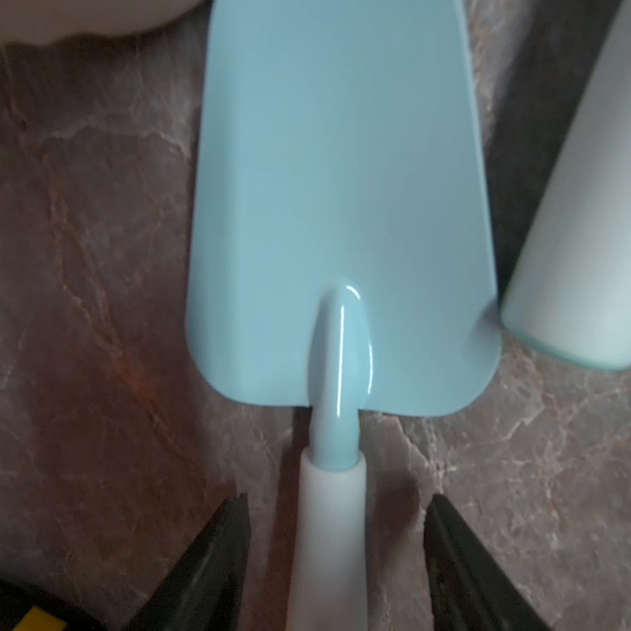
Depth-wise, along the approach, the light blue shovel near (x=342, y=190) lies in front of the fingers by 0.023 meters.
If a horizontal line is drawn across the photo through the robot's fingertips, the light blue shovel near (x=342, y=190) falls above it.
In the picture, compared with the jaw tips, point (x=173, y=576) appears lower.
